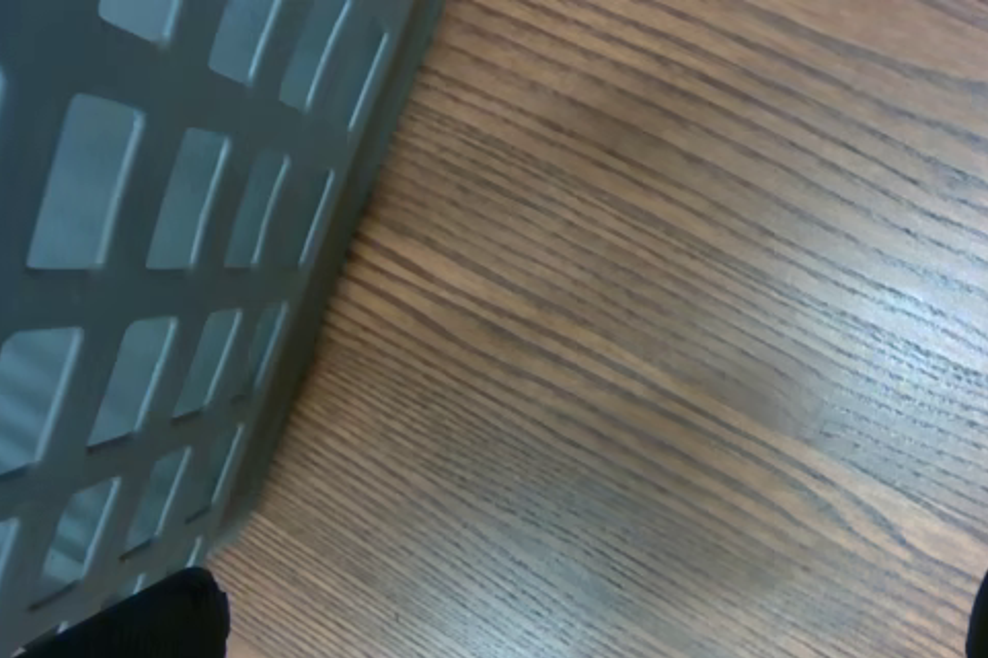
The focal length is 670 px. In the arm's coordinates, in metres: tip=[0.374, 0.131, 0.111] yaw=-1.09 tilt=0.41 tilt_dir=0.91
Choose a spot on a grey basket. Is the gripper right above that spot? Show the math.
Grey basket: at (155, 132)
Where the gripper would land: (644, 447)
Error right in the picture ~ -0.083 m
Error up in the picture ~ 0.074 m
Picture right, in the arm's axes = (cos(yaw), sin(yaw)) = (cos(-1.09), sin(-1.09)) = (0.462, -0.887)
Picture up, in the arm's axes = (-sin(yaw), cos(yaw)) = (0.887, 0.462)
Move = error right * picture right + error up * picture up = -0.083 * (0.462, -0.887) + 0.074 * (0.887, 0.462) = (0.027, 0.108) m
Target = tip + move = (0.374, 0.131) + (0.027, 0.108) = (0.401, 0.239) m
Distance to move = sqrt(0.027**2 + 0.108**2) = 0.111 m
Lined up (within 0.02 m)? 0.111 >= 0.02, so no
